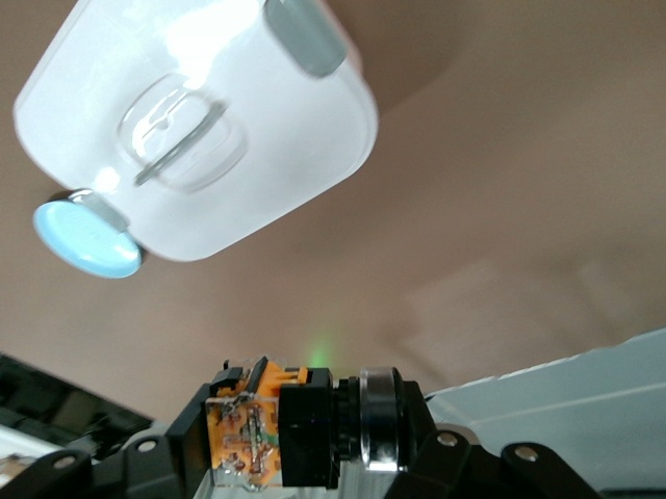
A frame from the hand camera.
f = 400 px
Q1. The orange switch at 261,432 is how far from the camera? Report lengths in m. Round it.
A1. 0.13 meters

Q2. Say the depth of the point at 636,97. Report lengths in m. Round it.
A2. 0.43 meters

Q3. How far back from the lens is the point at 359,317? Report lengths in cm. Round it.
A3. 79 centimeters

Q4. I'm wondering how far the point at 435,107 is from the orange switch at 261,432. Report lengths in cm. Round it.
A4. 44 centimeters

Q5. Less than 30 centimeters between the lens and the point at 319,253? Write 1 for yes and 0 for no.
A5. 0

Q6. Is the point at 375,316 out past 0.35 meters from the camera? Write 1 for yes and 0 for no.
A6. 1

